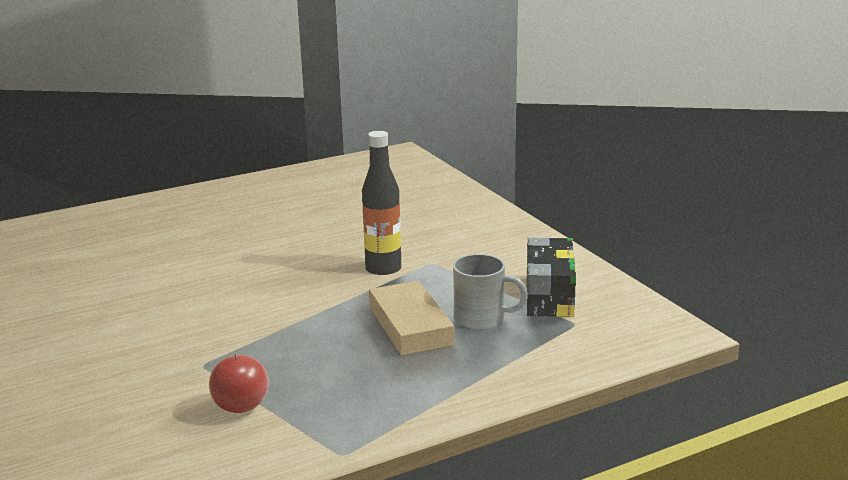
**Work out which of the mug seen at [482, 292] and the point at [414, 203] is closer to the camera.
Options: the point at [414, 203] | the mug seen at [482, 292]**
the mug seen at [482, 292]

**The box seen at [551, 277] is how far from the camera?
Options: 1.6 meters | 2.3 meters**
1.6 meters

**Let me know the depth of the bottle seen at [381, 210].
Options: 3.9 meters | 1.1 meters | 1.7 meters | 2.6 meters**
1.7 meters

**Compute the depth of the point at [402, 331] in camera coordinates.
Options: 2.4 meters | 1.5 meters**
1.5 meters

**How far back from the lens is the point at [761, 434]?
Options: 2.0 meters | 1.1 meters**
1.1 meters

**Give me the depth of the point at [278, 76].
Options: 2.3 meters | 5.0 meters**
5.0 meters

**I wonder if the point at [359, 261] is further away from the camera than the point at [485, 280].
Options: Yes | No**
Yes

